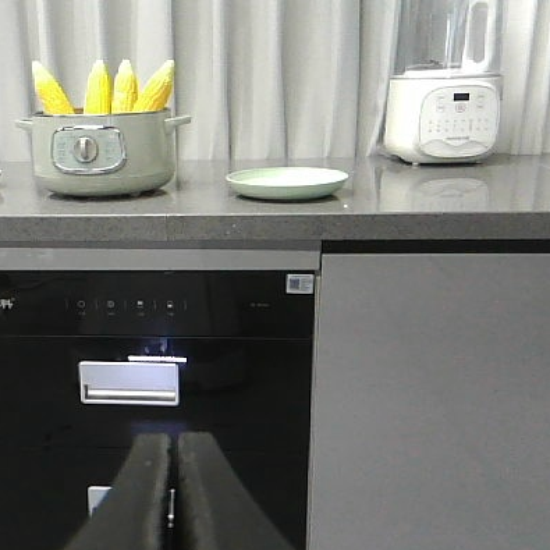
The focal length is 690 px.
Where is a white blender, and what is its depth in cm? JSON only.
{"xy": [443, 103], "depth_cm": 130.9}
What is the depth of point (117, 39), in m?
1.543
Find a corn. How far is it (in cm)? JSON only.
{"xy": [50, 91], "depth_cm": 117.8}
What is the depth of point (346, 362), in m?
1.069
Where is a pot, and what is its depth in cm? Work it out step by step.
Location: (87, 153)
Edges: (32, 155), (174, 151)
Span in pixels = √((174 − 32)² + (155 − 151)²) = 142 px
Real span ≈ 23.6 cm
Depth = focal length × real span ÷ span in pixels = 690 × 23.6 ÷ 142 = 114.7 cm
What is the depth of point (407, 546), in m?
1.177
